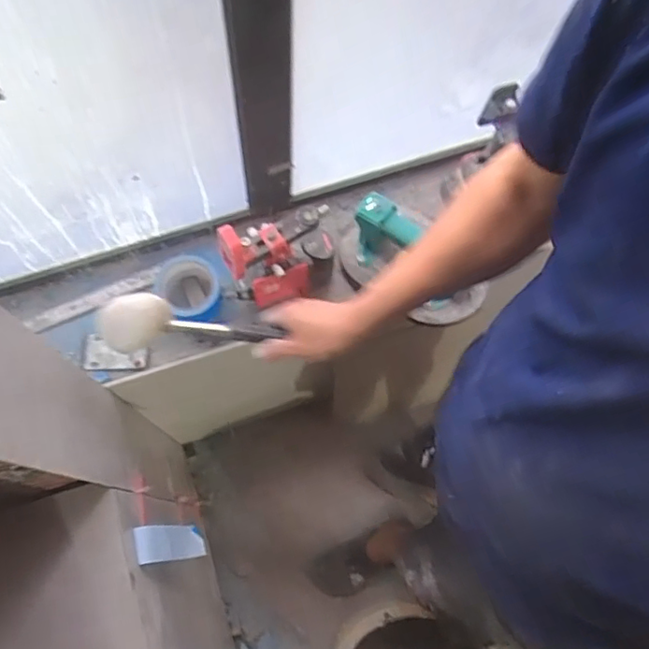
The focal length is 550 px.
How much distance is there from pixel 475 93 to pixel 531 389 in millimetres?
596

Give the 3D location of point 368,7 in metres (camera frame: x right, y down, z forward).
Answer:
(0.044, -0.339, 0.606)

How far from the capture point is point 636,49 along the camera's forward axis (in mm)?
278

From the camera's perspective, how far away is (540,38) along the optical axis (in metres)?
0.786

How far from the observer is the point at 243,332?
26.09 inches

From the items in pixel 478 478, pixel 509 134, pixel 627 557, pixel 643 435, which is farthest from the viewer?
pixel 509 134

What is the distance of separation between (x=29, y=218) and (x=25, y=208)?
2.3 cm

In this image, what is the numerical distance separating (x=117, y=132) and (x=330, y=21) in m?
0.270

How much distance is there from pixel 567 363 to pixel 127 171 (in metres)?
0.587

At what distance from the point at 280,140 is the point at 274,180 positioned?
0.082 metres

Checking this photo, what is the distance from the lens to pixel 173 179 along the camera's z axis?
75.1cm

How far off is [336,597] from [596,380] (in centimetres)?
115.9

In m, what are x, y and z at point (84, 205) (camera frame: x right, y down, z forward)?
(-0.329, -0.162, 0.724)

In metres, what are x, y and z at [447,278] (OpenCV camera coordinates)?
(0.120, -0.045, 0.564)

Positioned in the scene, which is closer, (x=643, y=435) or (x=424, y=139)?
(x=643, y=435)

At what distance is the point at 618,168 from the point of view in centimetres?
28.0

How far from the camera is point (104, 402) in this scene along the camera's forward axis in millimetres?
790

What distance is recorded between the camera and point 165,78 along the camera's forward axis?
59.5 centimetres

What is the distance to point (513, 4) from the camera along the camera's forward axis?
703 millimetres

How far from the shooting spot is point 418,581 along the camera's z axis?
85.6cm

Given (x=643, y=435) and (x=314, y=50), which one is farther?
(x=314, y=50)

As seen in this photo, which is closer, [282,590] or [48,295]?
[48,295]

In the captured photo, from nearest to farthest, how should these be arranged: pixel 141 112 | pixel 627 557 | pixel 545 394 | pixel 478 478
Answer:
pixel 627 557, pixel 545 394, pixel 478 478, pixel 141 112
